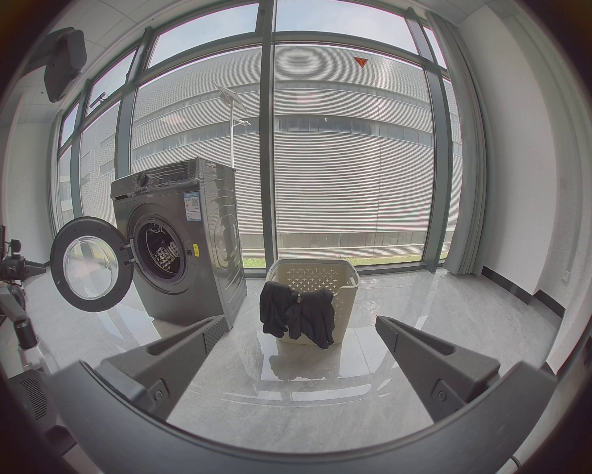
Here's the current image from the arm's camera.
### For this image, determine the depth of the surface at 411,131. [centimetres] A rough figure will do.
Around 101 cm

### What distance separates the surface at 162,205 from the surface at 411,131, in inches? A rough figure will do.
Around 69 in

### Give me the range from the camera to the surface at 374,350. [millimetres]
Around 613 mm

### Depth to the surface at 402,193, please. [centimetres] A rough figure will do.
Around 117 cm

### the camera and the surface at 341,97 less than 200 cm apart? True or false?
True

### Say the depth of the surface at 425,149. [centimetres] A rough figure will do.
Around 105 cm

